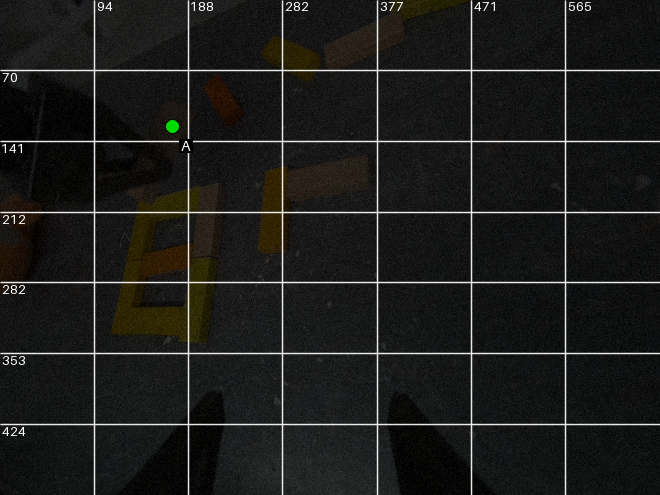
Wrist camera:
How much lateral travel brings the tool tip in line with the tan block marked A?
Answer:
12.0 centimeters left
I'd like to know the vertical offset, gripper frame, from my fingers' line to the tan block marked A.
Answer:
6.9 centimeters up
